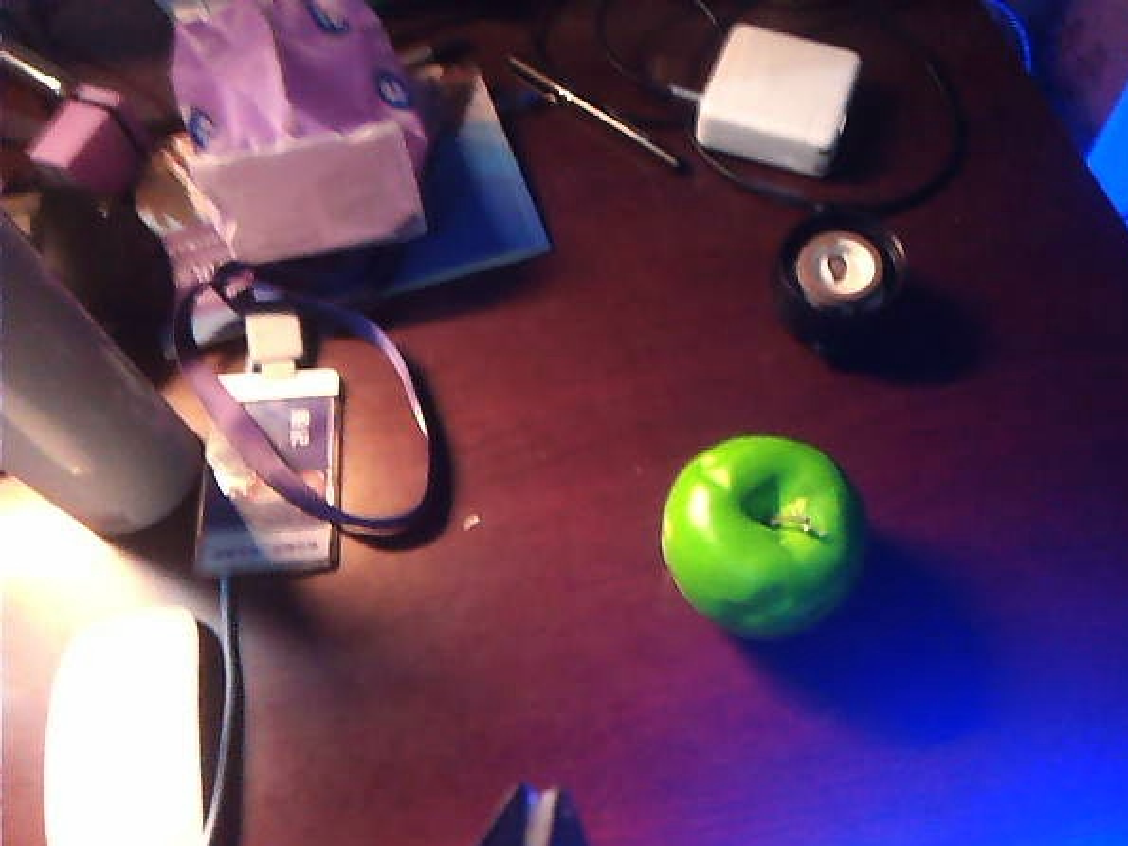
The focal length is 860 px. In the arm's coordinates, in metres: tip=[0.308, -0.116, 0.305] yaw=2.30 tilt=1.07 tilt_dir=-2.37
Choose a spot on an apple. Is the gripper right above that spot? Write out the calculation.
Apple: pixel (764, 530)
Going straight down, the gripper lands: below the picture
Error right in the picture ~ 0.046 m
Error up in the picture ~ 0.127 m
Picture right, in the arm's axes = (cos(yaw), sin(yaw)) = (cos(2.30), sin(2.30)) = (-0.666, 0.746)
Picture up, in the arm's axes = (-sin(yaw), cos(yaw)) = (-0.746, -0.666)
Move = error right * picture right + error up * picture up = 0.046 * (-0.666, 0.746) + 0.127 * (-0.746, -0.666) = (-0.125, -0.050) m
Goal = tip + move = (0.308, -0.116) + (-0.125, -0.050) = (0.183, -0.166) m
Distance to move = sqrt((-0.125)**2 + (-0.050)**2) = 0.135 m
Lined up (within 0.02 m)? 0.135 >= 0.02, so no
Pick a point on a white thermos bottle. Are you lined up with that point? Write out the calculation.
White thermos bottle: pixel (90, 435)
Going straight down, the gripper lands: below the picture
Error right in the picture ~ -0.218 m
Error up in the picture ~ 0.168 m
Picture right, in the arm's axes = (cos(yaw), sin(yaw)) = (cos(2.30), sin(2.30)) = (-0.666, 0.746)
Picture up, in the arm's axes = (-sin(yaw), cos(yaw)) = (-0.746, -0.666)
Move = error right * picture right + error up * picture up = -0.218 * (-0.666, 0.746) + 0.168 * (-0.746, -0.666) = (0.020, -0.275) m
Goal = tip + move = (0.308, -0.116) + (0.020, -0.275) = (0.328, -0.391) m
Distance to move = sqrt(0.020**2 + (-0.275)**2) = 0.276 m
Lined up (within 0.02 m)? 0.276 >= 0.02, so no
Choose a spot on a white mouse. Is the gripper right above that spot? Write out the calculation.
White mouse: pixel (124, 719)
Going straight down, the gripper lands: below the picture
Error right in the picture ~ -0.210 m
Error up in the picture ~ 0.073 m
Picture right, in the arm's axes = (cos(yaw), sin(yaw)) = (cos(2.30), sin(2.30)) = (-0.666, 0.746)
Picture up, in the arm's axes = (-sin(yaw), cos(yaw)) = (-0.746, -0.666)
Move = error right * picture right + error up * picture up = -0.210 * (-0.666, 0.746) + 0.073 * (-0.746, -0.666) = (0.085, -0.205) m
Goal = tip + move = (0.308, -0.116) + (0.085, -0.205) = (0.393, -0.321) m
Distance to move = sqrt(0.085**2 + (-0.205)**2) = 0.222 m
Lined up (within 0.02 m)? 0.222 >= 0.02, so no
